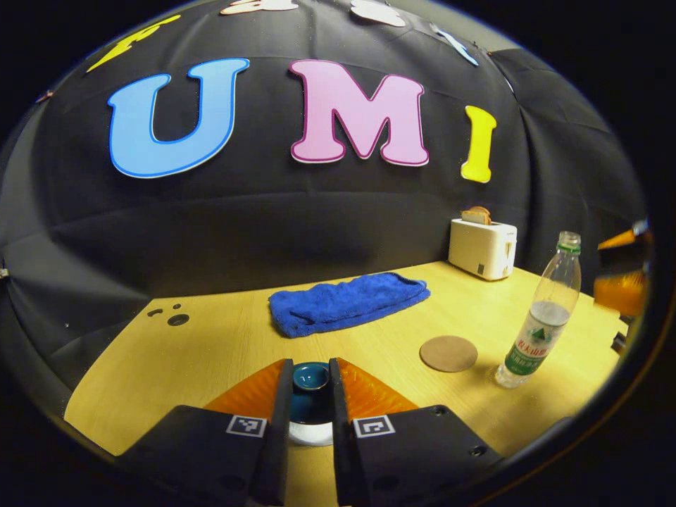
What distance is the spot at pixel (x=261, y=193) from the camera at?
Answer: 16.6 in
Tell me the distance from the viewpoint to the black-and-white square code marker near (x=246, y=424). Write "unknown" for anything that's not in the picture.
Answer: 2.2 in
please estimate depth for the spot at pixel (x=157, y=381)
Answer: 7.9 in
